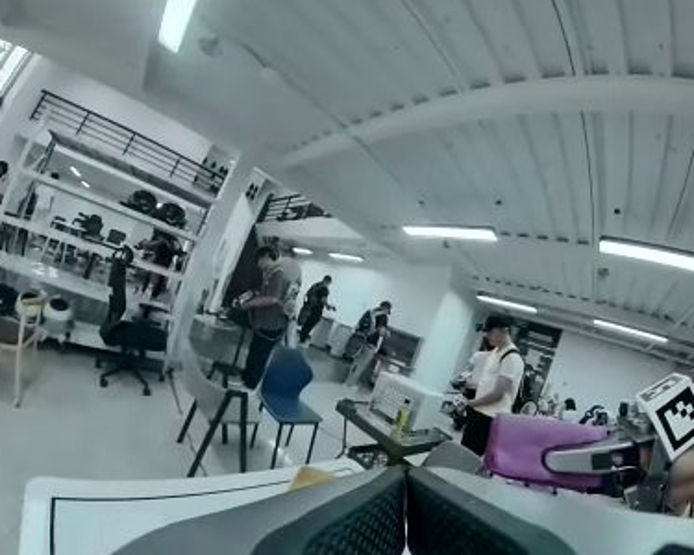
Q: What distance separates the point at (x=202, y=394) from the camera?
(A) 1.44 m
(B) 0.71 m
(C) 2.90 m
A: A
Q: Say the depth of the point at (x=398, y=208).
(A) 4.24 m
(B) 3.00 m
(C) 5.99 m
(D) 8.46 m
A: A
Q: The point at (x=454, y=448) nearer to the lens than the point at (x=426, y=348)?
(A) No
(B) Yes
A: B
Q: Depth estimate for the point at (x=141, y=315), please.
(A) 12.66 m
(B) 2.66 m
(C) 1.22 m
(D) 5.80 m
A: B
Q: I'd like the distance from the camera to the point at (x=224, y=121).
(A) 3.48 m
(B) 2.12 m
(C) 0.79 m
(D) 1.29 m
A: A
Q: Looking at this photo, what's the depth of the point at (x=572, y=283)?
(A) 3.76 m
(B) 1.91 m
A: A
